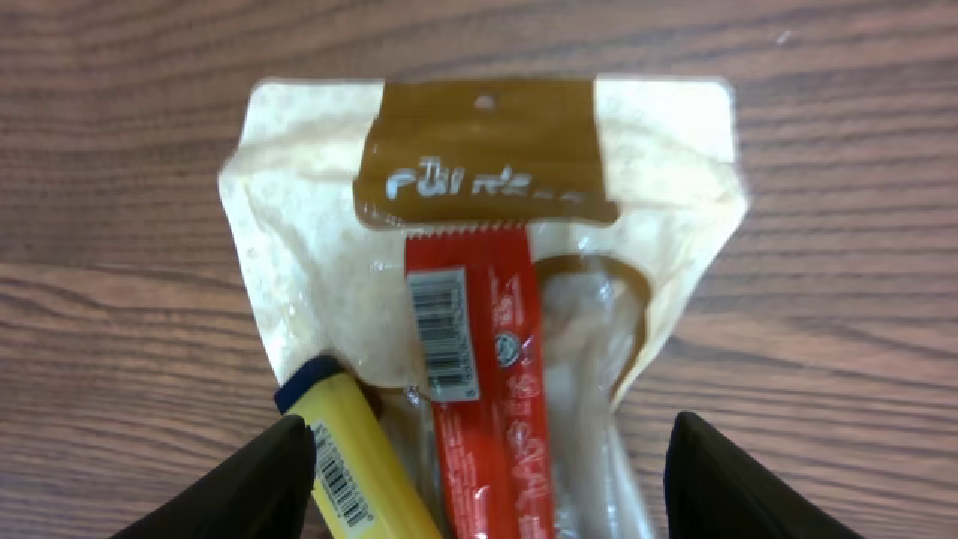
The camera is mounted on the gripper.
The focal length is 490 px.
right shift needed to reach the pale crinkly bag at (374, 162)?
No.

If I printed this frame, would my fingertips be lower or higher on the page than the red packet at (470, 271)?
Lower.

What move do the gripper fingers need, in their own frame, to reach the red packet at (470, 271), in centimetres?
Left by 0.1cm, then up by 2.1cm, then forward by 3.4cm.

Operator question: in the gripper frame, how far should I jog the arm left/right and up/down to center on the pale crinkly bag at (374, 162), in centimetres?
Left by 2.9cm, then up by 4.0cm.

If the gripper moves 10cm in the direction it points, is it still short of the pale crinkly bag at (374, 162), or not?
No.

